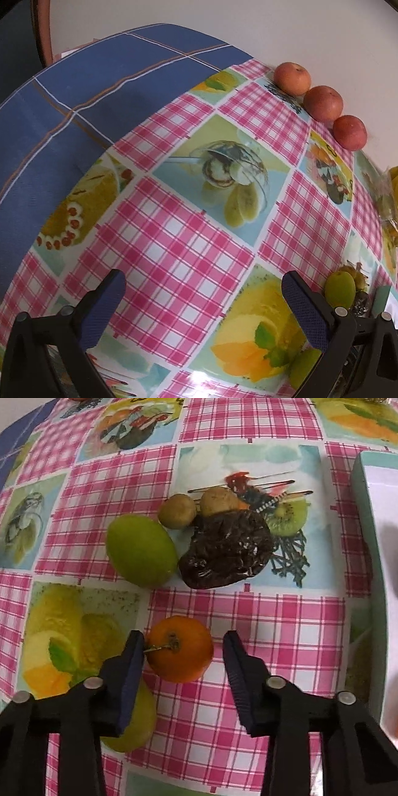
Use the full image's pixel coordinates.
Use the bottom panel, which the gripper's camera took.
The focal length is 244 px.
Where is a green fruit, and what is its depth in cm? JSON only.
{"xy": [140, 550], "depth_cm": 13.3}
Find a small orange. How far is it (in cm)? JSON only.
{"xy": [180, 650], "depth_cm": 11.3}
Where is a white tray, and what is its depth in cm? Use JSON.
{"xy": [380, 524], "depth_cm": 12.0}
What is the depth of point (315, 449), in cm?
15.2
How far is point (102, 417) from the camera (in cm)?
25.2
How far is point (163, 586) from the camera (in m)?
0.159
